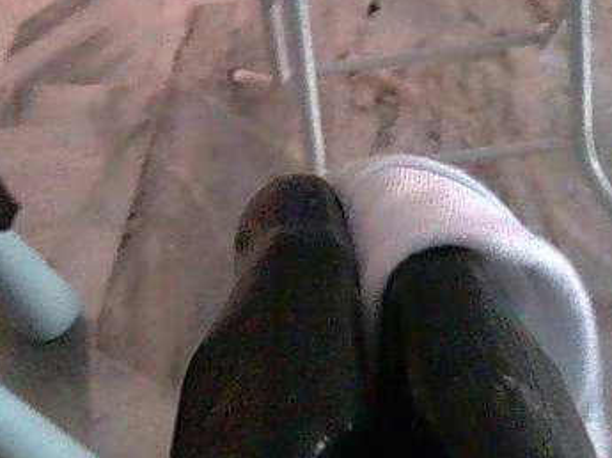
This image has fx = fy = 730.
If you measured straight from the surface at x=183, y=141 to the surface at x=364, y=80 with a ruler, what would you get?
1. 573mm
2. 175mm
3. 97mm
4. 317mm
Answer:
4. 317mm
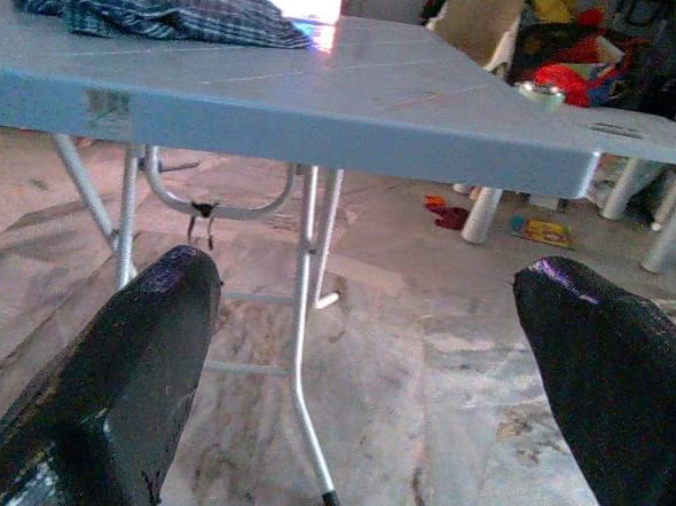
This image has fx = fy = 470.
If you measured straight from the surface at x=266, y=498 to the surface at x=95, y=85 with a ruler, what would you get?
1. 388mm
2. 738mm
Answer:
2. 738mm
